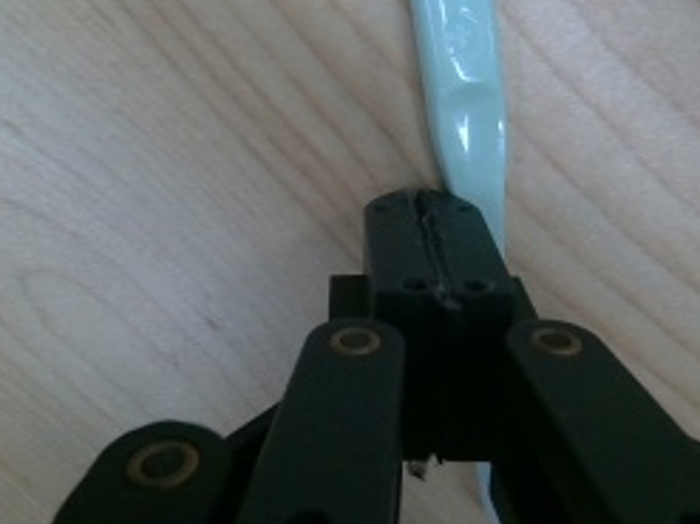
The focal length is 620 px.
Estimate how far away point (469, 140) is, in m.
0.101
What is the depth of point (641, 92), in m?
0.101
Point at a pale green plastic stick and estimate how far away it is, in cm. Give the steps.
Pixel: (463, 41)
Edges: (422, 66), (500, 54)
Apparent size = sqrt((500 - 422)^2 + (66 - 54)^2) = 79 px
Physical size: about 1.2 cm
Distance from the camera = focal length * physical size / apparent size = 620 * 1.2 / 79 = 9.4 cm
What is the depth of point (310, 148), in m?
0.104
